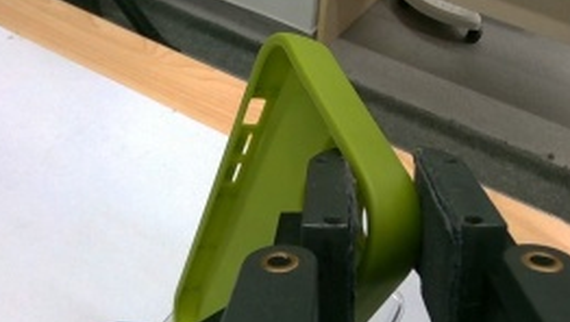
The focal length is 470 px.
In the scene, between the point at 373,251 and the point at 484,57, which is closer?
the point at 373,251

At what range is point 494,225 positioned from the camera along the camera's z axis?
71 mm

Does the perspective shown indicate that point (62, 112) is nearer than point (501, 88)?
Yes

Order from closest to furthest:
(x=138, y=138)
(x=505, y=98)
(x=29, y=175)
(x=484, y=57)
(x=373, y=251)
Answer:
1. (x=373, y=251)
2. (x=29, y=175)
3. (x=138, y=138)
4. (x=505, y=98)
5. (x=484, y=57)

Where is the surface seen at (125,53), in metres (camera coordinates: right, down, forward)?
(-0.175, -0.120, 0.548)

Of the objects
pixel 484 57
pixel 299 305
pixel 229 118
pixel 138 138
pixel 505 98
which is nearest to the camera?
pixel 299 305

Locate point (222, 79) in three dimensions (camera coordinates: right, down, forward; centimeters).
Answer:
(-6.5, -8.9, 52.5)

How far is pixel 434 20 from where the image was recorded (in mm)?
1870

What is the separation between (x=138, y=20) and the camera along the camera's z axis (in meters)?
1.59

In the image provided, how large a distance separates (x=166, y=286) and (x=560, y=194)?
1.26 m

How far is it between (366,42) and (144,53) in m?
1.30

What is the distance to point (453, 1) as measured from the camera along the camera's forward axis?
4.179 feet

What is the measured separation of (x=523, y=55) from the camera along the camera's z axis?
5.687 ft

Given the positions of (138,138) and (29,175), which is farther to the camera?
(138,138)

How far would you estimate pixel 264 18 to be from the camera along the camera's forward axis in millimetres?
1673

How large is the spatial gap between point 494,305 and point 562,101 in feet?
5.78

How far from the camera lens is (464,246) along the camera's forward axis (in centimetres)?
7.1

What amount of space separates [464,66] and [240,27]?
0.83 metres

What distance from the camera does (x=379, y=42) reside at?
1732 millimetres

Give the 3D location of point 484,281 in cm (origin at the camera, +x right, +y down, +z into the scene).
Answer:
(3.2, 1.9, 7.3)

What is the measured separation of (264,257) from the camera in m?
0.07

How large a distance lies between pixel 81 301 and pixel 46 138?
16.5 cm

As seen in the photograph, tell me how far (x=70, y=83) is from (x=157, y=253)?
0.720 ft
